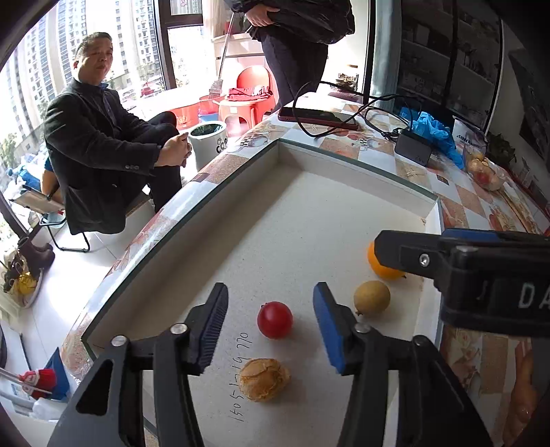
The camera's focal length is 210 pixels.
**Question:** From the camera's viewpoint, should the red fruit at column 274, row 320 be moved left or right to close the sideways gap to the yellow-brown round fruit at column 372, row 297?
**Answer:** Right.

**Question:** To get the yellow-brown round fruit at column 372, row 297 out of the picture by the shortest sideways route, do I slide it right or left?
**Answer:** Right.

